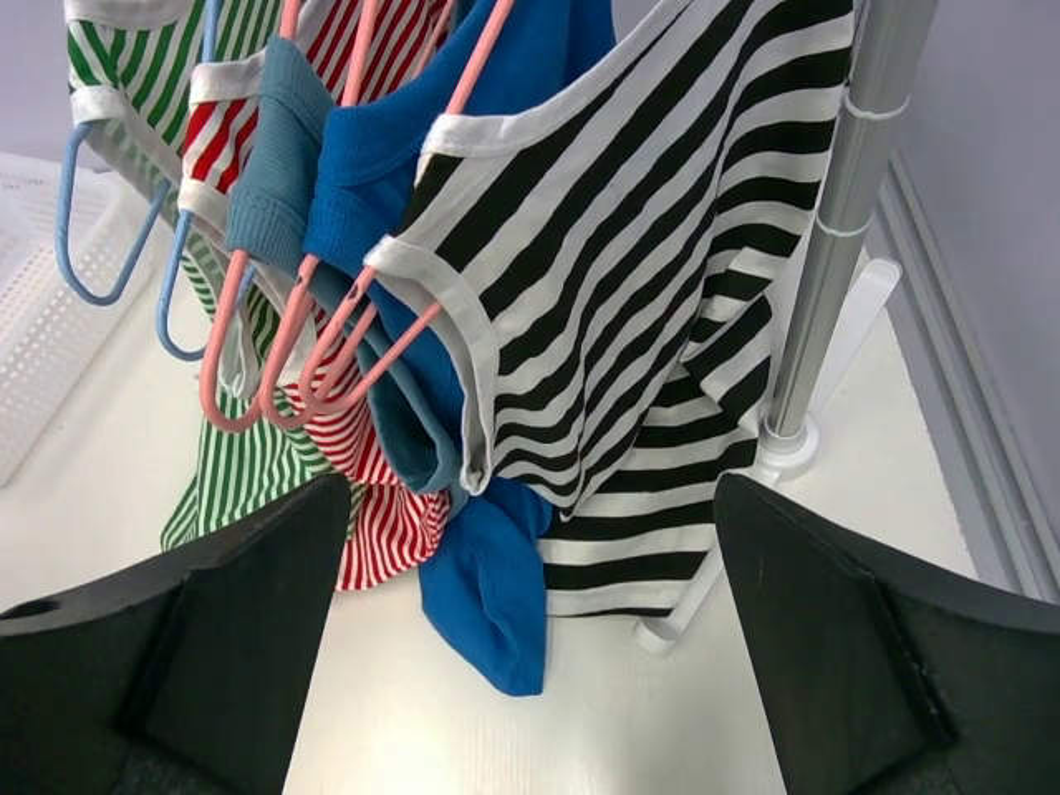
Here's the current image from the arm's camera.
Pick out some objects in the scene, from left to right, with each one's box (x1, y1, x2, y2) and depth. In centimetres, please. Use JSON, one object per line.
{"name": "white plastic basket", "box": [0, 154, 164, 485], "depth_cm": 59.8}
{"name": "red white striped shirt", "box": [181, 0, 450, 590], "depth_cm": 48.1}
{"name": "blue shirt", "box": [227, 36, 467, 513], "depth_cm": 20.1}
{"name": "blue shirt", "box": [305, 0, 614, 696], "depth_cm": 46.6}
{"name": "black white striped shirt", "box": [368, 0, 853, 527], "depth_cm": 31.8}
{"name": "black white striped shirt", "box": [538, 364, 757, 616], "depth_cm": 47.4}
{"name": "metal garment rack", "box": [634, 0, 937, 654], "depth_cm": 34.5}

